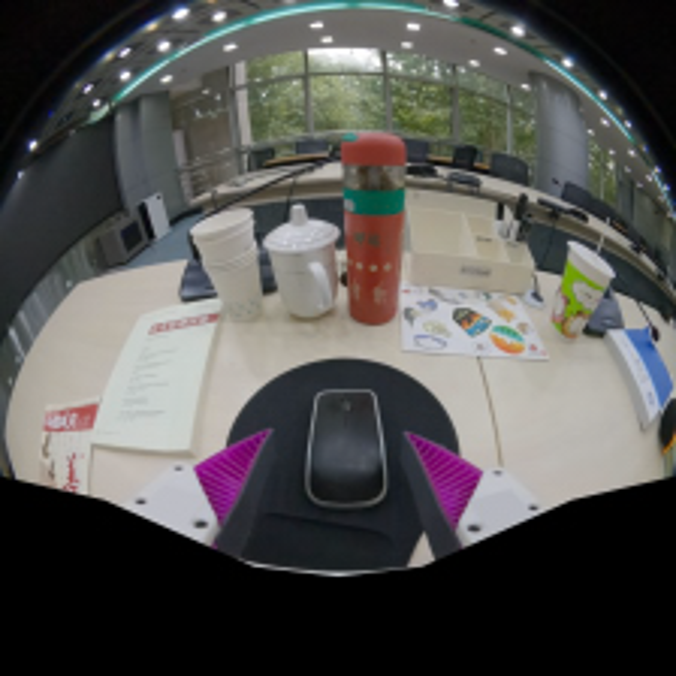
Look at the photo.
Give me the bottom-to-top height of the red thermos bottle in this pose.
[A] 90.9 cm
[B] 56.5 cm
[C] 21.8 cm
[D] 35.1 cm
[C]
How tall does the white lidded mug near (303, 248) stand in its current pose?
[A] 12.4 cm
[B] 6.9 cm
[A]
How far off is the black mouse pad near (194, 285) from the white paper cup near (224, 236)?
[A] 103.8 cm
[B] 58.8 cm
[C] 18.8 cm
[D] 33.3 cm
[C]
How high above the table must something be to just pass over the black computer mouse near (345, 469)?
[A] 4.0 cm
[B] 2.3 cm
[B]
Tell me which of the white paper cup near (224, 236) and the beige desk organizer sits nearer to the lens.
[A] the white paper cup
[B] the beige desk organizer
[A]
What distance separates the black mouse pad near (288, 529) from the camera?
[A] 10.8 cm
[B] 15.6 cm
[B]
